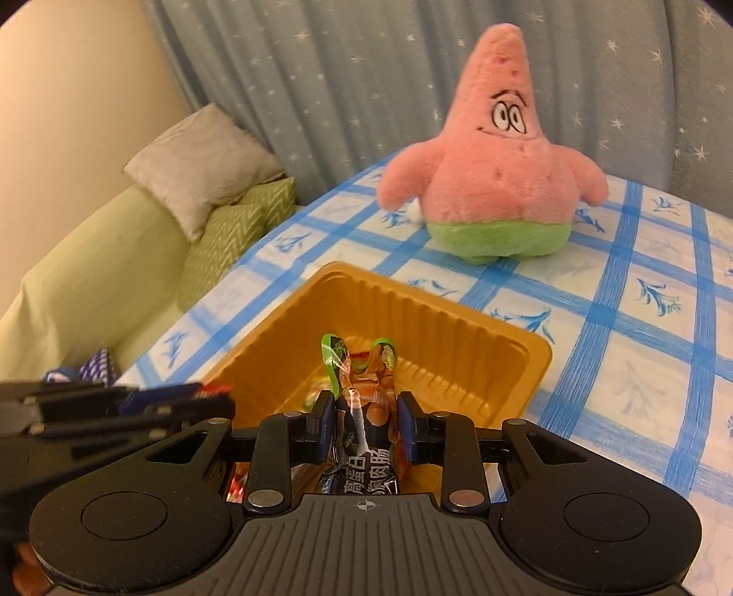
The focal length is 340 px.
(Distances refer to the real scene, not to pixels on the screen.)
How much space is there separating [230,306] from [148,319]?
86.9cm

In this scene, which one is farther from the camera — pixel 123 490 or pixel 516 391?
pixel 516 391

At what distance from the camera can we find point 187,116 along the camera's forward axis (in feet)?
3.724

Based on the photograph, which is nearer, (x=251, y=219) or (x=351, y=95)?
(x=351, y=95)

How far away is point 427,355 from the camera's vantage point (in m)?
0.271

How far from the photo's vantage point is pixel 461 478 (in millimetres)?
65

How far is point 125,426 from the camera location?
10.3 cm

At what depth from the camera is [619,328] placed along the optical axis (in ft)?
0.800

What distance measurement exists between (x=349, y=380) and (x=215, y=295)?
38.1 centimetres

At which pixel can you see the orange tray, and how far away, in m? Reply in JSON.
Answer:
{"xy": [480, 321], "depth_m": 0.223}

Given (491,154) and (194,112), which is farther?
(194,112)

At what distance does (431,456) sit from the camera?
0.096m

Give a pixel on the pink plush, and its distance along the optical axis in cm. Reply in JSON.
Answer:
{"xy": [494, 183], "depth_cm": 25.8}

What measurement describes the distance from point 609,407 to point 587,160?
0.799ft

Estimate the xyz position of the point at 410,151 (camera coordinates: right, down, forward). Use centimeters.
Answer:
(4.2, -15.6, 29.3)

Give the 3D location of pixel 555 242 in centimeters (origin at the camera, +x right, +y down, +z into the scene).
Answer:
(18.9, -7.5, 29.9)

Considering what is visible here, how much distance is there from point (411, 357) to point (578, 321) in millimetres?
156

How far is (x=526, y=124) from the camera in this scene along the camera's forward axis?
26.1 centimetres

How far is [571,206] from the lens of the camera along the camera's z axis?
274 mm
